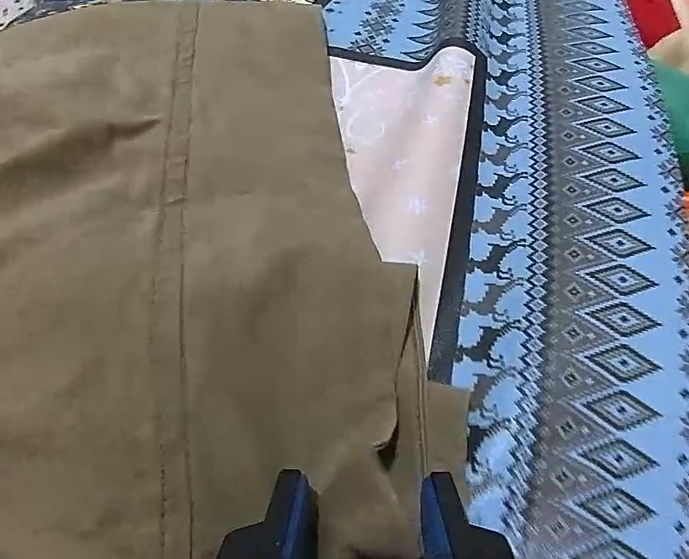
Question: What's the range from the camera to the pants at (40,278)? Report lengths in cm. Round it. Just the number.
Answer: 15

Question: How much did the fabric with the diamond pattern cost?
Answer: Can't tell from the photo.

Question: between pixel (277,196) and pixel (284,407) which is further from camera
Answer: pixel (277,196)

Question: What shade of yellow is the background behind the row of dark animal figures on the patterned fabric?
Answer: The background behind the animal figures is light blue, not yellow.

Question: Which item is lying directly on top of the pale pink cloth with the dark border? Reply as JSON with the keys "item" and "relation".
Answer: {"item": "brown garment", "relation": "on top of"}

